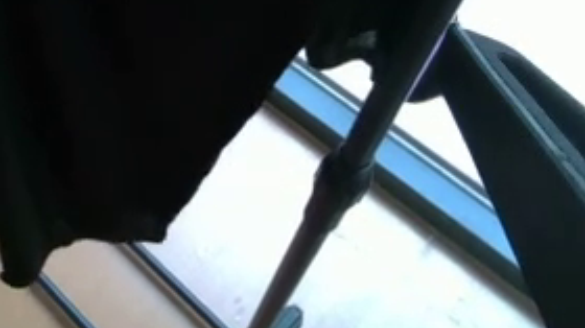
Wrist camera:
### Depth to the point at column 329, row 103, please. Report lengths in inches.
54 inches

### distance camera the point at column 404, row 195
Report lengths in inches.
53 inches

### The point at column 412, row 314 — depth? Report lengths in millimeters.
1271 millimeters

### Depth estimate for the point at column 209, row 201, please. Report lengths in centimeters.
128 centimeters

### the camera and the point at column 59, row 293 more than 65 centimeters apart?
yes

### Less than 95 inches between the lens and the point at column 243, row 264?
yes

